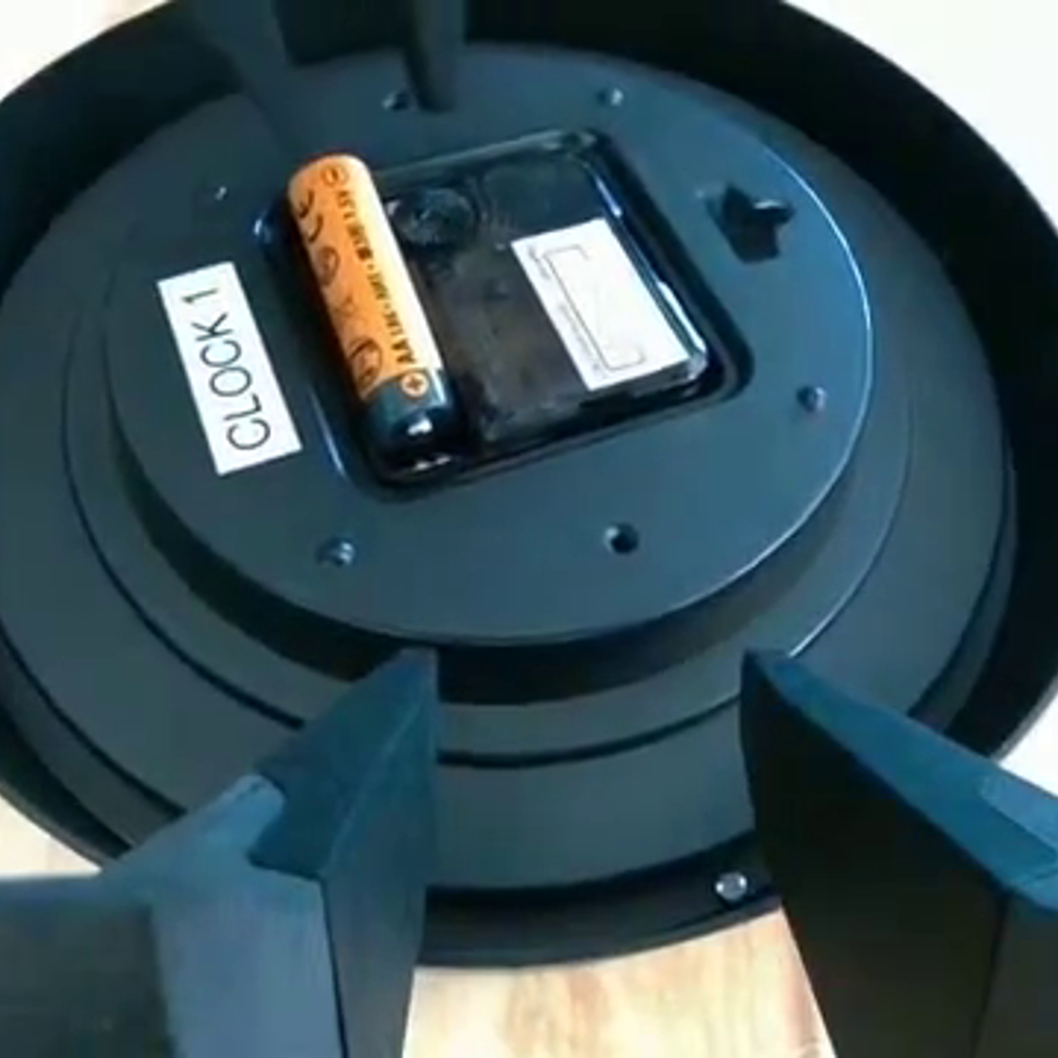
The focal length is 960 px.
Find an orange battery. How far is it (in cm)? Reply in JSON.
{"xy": [362, 310], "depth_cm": 15.0}
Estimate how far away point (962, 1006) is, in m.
0.062
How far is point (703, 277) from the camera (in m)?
0.163
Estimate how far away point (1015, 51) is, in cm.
25.6
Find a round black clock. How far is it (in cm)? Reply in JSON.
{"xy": [459, 468], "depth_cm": 14.4}
